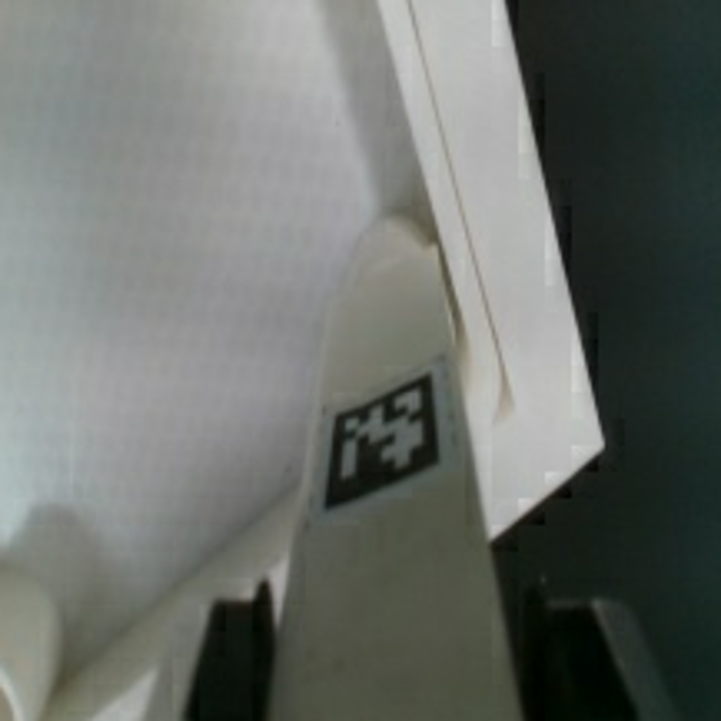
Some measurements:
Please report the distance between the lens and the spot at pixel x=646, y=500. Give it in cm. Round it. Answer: 19 cm
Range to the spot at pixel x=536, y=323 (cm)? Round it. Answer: 15 cm
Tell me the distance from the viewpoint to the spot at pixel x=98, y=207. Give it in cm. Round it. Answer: 17 cm
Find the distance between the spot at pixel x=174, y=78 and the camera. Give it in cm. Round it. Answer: 16 cm
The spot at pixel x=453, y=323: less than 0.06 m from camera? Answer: no
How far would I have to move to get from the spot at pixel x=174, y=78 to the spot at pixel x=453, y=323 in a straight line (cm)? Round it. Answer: 10 cm
